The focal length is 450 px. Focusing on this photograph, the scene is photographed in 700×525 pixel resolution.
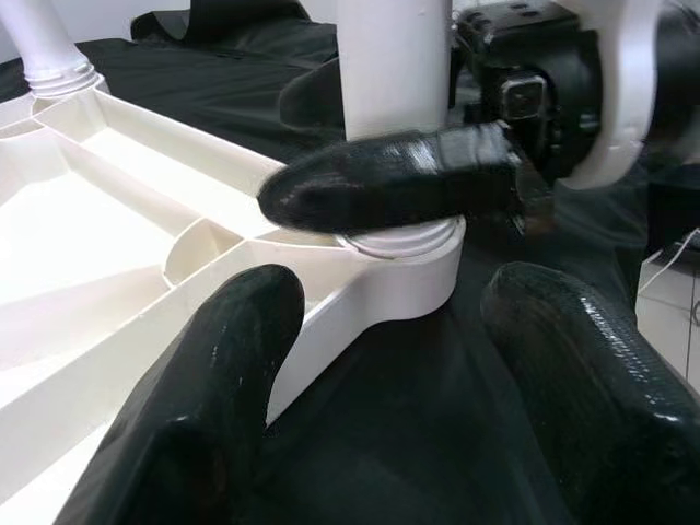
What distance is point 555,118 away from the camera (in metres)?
0.12

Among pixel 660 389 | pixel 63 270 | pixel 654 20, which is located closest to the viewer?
pixel 660 389

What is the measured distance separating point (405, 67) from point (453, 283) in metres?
0.10

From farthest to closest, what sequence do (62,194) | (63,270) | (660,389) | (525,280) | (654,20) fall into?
(62,194)
(63,270)
(654,20)
(525,280)
(660,389)

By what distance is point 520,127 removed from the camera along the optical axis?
0.393 feet

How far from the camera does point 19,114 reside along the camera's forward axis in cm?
29.2

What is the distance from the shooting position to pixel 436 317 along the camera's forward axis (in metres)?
0.19

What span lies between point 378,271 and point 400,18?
3.21 inches

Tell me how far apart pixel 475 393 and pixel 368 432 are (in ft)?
0.14

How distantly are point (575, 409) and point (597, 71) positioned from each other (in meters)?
0.09

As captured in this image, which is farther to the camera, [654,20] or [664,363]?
[654,20]

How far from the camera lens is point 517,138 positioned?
0.12 m

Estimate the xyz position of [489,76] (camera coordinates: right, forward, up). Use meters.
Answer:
(0.036, 0.117, 0.049)

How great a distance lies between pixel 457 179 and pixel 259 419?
0.07 m

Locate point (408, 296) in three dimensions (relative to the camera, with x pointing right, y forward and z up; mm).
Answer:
(22, 173, -14)

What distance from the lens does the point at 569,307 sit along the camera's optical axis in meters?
0.07

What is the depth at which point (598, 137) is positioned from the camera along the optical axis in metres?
0.12

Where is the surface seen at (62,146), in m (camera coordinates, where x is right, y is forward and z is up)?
(-0.182, 0.281, 0.073)

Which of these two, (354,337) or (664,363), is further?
(354,337)

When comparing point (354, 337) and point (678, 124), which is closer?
point (678, 124)

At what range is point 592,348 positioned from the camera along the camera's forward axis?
65mm

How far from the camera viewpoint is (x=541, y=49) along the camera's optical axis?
112mm

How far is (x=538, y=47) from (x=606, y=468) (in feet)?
0.32
